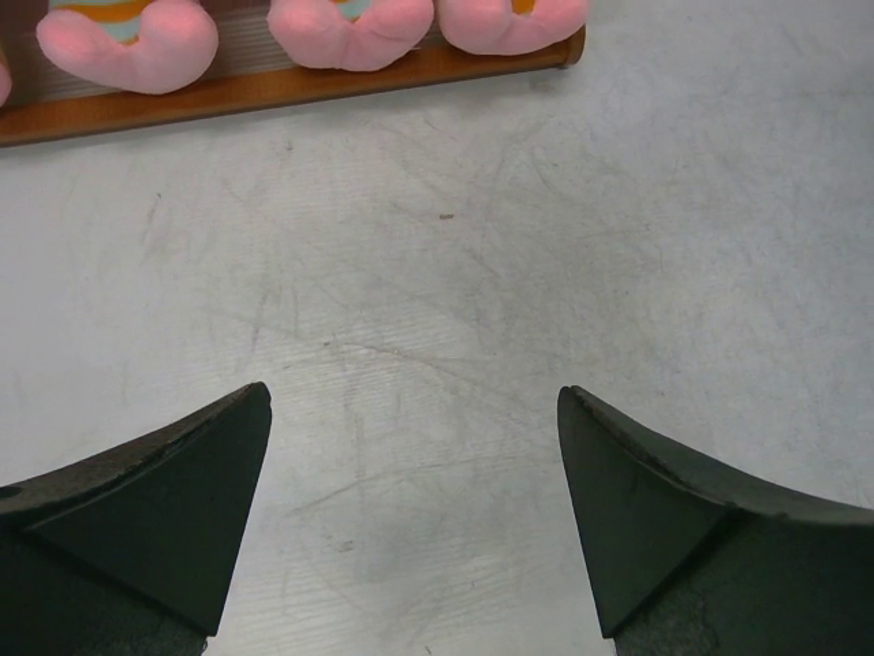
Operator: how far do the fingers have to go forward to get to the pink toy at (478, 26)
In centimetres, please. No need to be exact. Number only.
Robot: 27
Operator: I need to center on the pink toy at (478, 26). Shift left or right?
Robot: right
